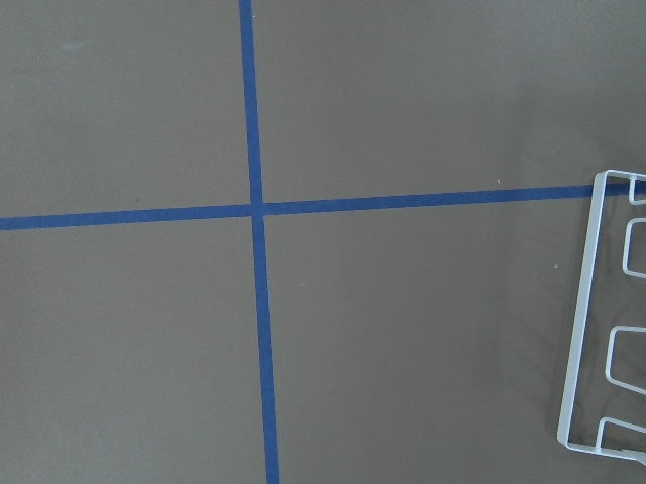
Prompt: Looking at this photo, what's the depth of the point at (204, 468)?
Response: Looks like 383 mm.

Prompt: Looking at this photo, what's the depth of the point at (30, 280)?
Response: Looks like 380 mm.

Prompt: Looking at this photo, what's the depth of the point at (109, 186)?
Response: Looks like 383 mm.

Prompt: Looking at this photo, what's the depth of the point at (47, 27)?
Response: Looks like 384 mm.

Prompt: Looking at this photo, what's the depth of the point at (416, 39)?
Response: Looks like 393 mm.

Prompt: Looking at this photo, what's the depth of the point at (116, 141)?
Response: Looks like 384 mm.

